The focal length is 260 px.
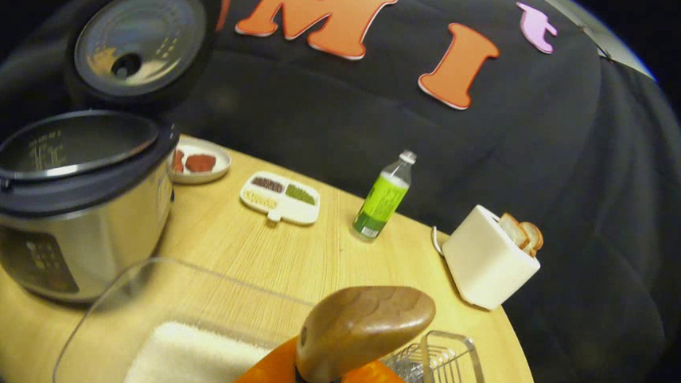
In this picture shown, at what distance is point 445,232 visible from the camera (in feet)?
2.475

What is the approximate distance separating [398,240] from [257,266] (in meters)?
0.344

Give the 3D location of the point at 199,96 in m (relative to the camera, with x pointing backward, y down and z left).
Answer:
(-0.594, -0.320, 0.382)

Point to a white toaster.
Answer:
(486,257)

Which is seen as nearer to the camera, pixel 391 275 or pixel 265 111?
pixel 391 275

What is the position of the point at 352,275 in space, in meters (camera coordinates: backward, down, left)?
(-0.370, 0.146, -0.021)

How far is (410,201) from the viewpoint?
71.9cm

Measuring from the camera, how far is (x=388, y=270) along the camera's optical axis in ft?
1.396

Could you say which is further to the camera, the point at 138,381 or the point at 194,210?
the point at 194,210

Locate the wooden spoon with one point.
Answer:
(364, 322)

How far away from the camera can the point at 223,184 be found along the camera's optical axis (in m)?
0.472

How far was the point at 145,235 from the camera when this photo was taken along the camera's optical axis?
0.595 feet

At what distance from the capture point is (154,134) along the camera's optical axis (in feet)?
0.661

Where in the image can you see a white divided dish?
(279, 197)

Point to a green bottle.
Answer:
(380, 201)

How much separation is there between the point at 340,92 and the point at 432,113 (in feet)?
0.796

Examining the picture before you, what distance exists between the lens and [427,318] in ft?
0.225

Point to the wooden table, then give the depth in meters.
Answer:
(283,253), 0.357 meters

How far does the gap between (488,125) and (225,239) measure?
0.709m

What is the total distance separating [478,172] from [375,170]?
0.312 m

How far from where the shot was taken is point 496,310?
43.1 centimetres

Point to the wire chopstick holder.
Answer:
(446, 365)

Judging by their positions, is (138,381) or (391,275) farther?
(391,275)
